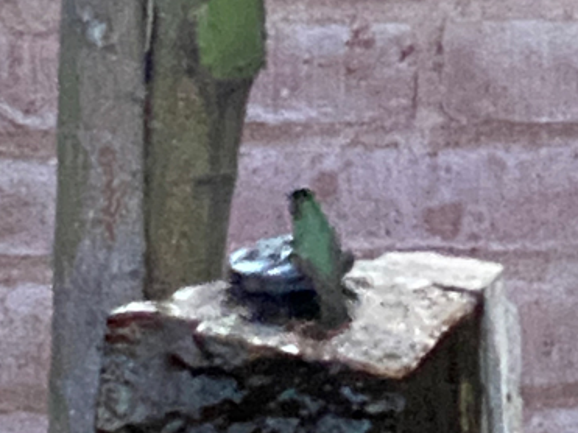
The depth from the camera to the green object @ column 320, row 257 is 1.2 m.
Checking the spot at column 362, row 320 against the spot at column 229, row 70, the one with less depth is the spot at column 362, row 320.
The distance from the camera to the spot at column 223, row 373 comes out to 1.2 m.
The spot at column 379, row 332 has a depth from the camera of 1.2 m.
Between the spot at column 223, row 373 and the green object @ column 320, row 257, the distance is 0.1 m.
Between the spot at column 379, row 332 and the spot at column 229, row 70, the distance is 0.4 m.
